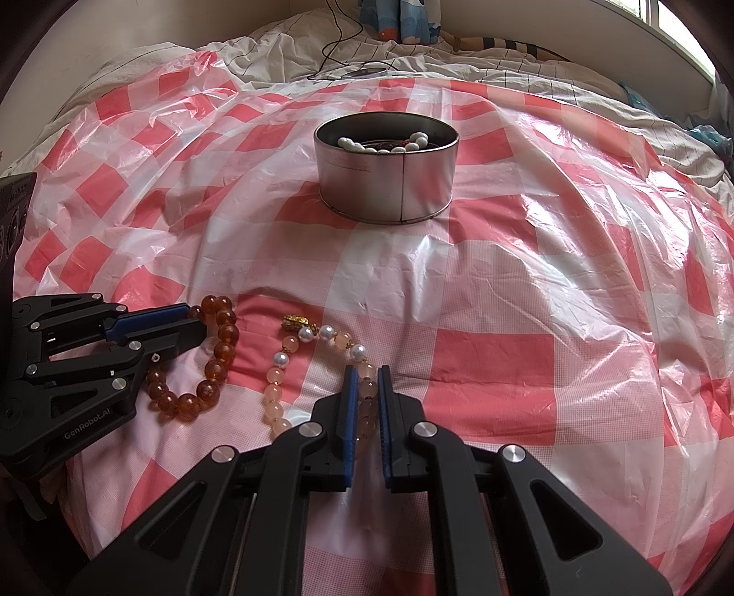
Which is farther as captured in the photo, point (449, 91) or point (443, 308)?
point (449, 91)

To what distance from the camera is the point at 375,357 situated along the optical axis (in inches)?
4.81

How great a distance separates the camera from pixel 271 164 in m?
0.209

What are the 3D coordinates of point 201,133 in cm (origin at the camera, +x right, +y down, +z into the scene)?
(-24.4, -25.4, 29.9)

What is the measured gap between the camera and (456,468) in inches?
2.40

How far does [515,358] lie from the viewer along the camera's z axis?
10.5cm

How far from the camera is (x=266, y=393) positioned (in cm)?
11.1

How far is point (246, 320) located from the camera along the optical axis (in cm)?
14.0

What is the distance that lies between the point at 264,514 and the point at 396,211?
6.27 inches

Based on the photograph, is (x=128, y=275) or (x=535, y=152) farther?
(x=535, y=152)

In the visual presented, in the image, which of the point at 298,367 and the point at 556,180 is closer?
the point at 298,367

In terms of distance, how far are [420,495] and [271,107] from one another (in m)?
0.513

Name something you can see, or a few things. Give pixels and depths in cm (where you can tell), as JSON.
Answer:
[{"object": "round metal tin", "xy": [386, 179], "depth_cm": 14.6}, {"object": "pale pink bead bracelet", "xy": [280, 378]}]

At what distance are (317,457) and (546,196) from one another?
0.200 meters

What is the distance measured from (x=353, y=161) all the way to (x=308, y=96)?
332mm

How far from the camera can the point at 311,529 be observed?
7.5 cm

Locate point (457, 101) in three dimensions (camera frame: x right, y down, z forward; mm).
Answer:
(117, -272, 286)

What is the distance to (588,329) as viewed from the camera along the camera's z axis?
0.103 m
